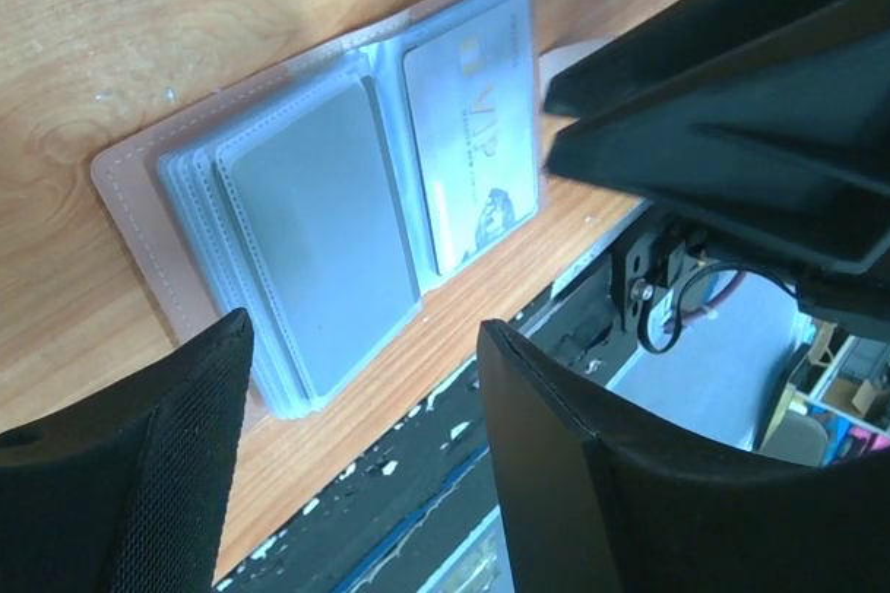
direction to move the pale credit card to reach the card holder seen at (269, 194), left or right: left
In image terms, the vertical direction the pale credit card must move to reach the card holder seen at (269, 194) is down.
